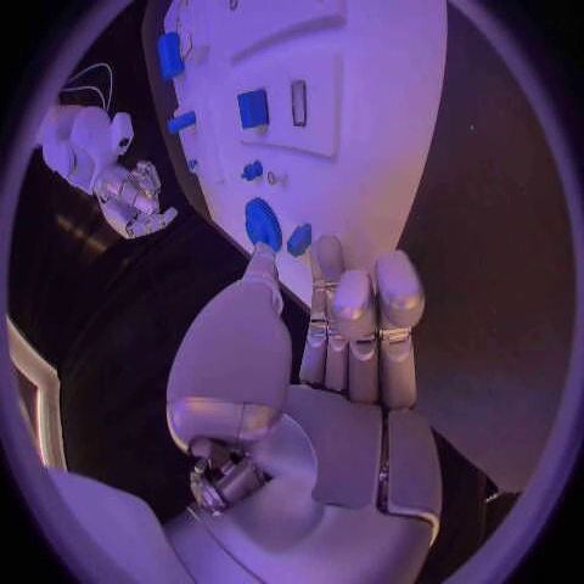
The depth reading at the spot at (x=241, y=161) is 16.0 centimeters.
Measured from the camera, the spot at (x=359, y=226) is 11.9 centimeters away.
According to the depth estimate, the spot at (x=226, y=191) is 21.6 centimeters from the camera.
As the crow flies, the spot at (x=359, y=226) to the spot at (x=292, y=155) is 7.1 centimeters.
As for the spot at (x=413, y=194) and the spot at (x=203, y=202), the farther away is the spot at (x=203, y=202).
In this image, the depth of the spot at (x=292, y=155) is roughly 11.8 centimeters.
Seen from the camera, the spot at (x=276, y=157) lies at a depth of 12.9 centimeters.
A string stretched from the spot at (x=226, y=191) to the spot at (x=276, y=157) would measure 12.3 centimeters.
